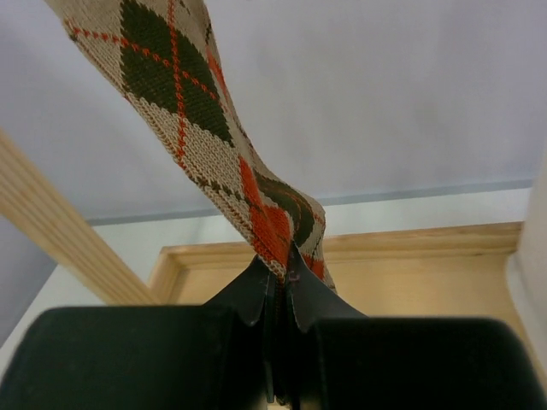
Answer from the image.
From where the camera sits, does the fabric located at (272, 229) lie nearer than the spot at pixel (430, 147)?
Options: No | Yes
Yes
which is deeper the spot at pixel (179, 151) or the spot at pixel (427, 261)
Options: the spot at pixel (427, 261) | the spot at pixel (179, 151)
the spot at pixel (427, 261)
In this picture, how far from the camera is the spot at pixel (416, 241)?
Options: 22.0 cm | 44.2 cm
44.2 cm
